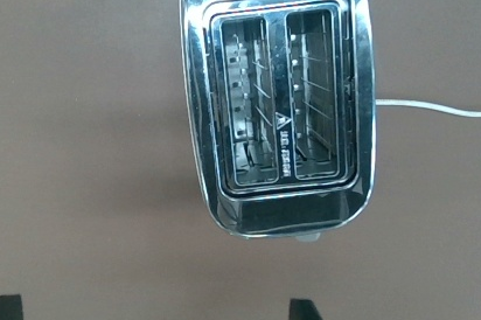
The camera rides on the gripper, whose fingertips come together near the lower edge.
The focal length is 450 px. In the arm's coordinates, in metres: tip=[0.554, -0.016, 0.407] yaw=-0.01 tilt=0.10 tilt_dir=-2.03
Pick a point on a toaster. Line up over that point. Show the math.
Toaster: pixel (280, 130)
Going straight down, the gripper lands at: (192, 123)
Offset right in the image ≈ 0.080 m
Offset up in the image ≈ 0.024 m
Image right, in the arm's axes = (cos(yaw), sin(yaw)) = (cos(-0.01), sin(-0.01)) = (1.000, -0.010)
Image up, in the arm's axes = (-sin(yaw), cos(yaw)) = (0.010, 1.000)
Move = offset right × image right + offset up × image up = 0.080 × (1.000, -0.010) + 0.024 × (0.010, 1.000) = (0.080, 0.023) m
Goal = tip + move = (0.554, -0.016) + (0.080, 0.023) = (0.634, 0.007) m
Distance to move = √(0.080² + 0.023²) = 0.083 m
Lined up to begin with (within 0.02 m)? 0.083 ≥ 0.02, so no
